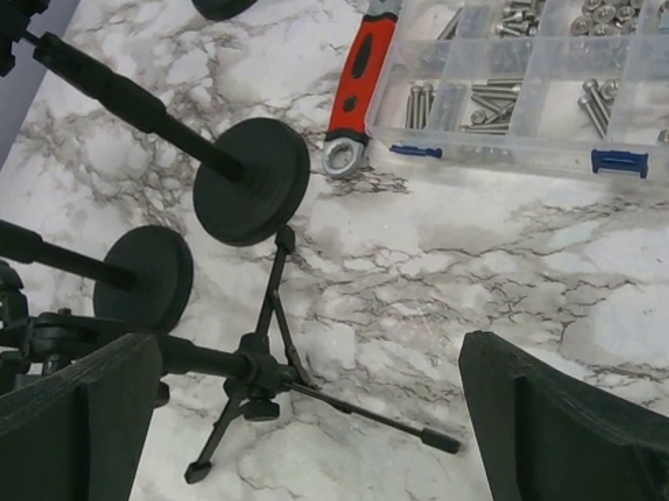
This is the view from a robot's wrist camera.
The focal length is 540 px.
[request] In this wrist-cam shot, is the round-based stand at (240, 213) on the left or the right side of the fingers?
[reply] Left
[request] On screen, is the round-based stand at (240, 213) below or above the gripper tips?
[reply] Above
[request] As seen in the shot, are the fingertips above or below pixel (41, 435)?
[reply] Above
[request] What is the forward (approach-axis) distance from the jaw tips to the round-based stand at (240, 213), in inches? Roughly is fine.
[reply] Approx. 9 in
